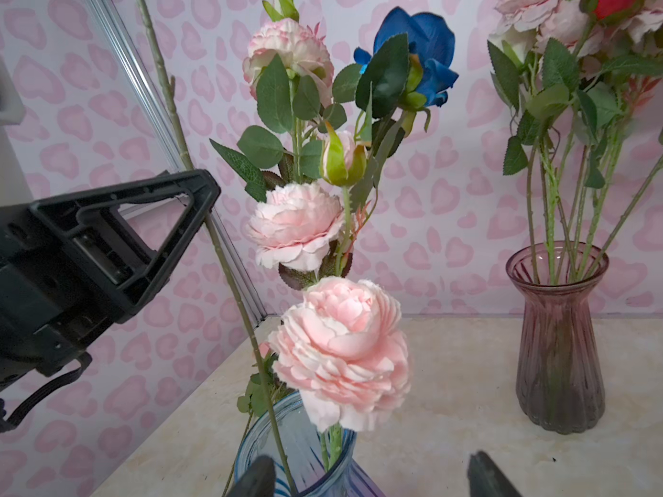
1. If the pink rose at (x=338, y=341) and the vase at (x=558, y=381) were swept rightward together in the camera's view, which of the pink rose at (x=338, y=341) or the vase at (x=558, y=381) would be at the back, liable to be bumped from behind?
the pink rose
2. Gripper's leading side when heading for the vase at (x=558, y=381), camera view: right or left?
right
